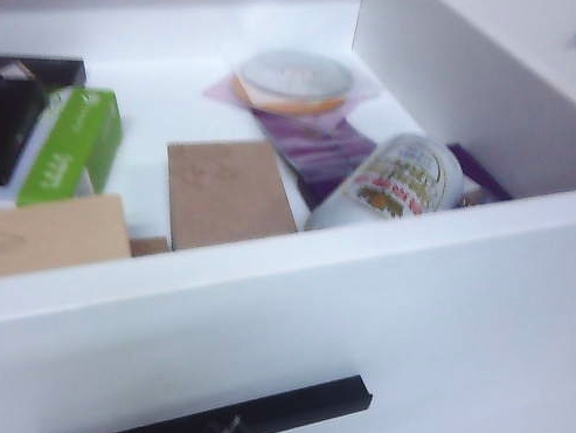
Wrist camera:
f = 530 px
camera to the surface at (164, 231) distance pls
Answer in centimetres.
38.1 centimetres

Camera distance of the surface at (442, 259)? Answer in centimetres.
20.5 centimetres

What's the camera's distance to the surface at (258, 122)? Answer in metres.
0.497 metres

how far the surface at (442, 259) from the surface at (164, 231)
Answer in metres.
0.231 metres

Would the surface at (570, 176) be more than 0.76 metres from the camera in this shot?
No

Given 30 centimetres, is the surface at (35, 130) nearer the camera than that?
No

